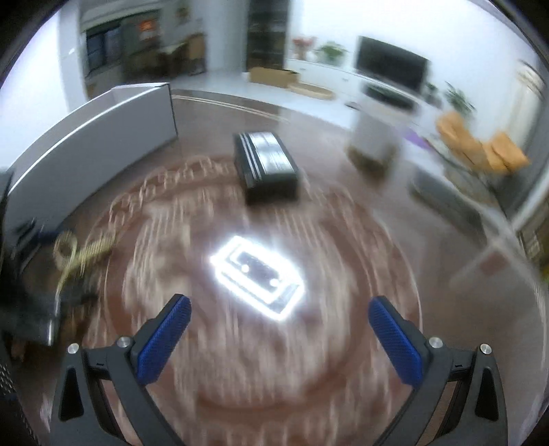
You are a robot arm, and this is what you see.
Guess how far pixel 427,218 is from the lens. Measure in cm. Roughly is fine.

Somewhere near 23 centimeters.

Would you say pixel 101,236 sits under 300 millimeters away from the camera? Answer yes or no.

yes

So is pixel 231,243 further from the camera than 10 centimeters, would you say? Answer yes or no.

yes

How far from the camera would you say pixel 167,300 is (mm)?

151 millimeters from the camera.

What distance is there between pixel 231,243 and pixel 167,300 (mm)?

Approximately 77 millimeters.

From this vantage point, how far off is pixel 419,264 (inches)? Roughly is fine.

It's about 7 inches away.

